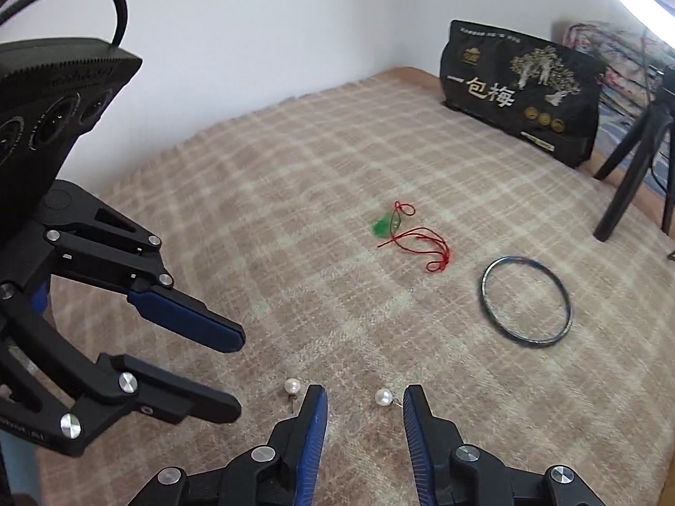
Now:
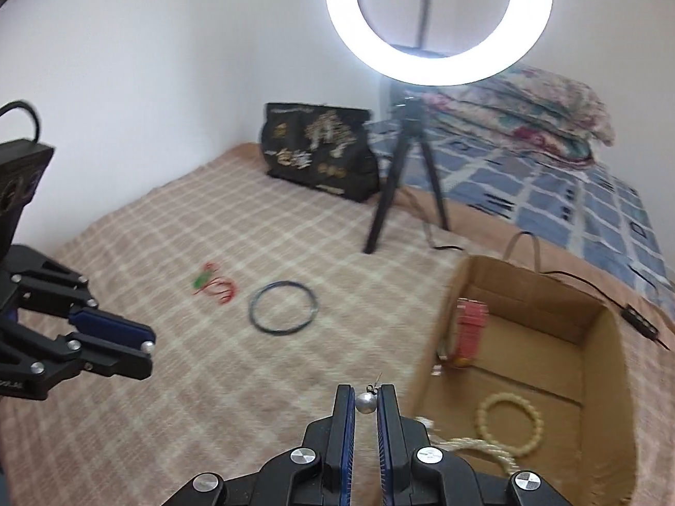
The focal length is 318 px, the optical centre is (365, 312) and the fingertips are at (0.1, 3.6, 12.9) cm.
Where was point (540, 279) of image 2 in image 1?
out of view
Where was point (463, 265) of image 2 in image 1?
out of view
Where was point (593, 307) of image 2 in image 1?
out of view
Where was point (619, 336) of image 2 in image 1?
out of view
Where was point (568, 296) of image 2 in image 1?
out of view
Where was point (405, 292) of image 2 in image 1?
[654, 312]
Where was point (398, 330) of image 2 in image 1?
[657, 367]
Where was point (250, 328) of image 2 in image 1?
[484, 326]
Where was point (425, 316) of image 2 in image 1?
[673, 351]
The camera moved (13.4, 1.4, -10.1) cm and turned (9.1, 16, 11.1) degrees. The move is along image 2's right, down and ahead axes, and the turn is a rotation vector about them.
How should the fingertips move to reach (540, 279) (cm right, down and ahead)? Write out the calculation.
In image 1: out of view, so can't triangulate
Depth by eye ≈ 27.9 cm
Right of the camera ≈ 17.3 cm
Down from the camera ≈ -3.3 cm
Offset = (right, down, depth) - fingertips = (17.3, -3.3, 27.9) - (0.1, 3.6, 12.9) = (17.2, -6.9, 15.0) cm
Between the fingers? no
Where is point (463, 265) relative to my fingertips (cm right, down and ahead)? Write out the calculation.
In image 1: out of view, so can't triangulate
Depth by eye ≈ 28.5 cm
Right of the camera ≈ 9.2 cm
Down from the camera ≈ -4.4 cm
Offset = (right, down, depth) - fingertips = (9.2, -4.4, 28.5) - (0.1, 3.6, 12.9) = (9.1, -8.0, 15.6) cm
Between the fingers? no
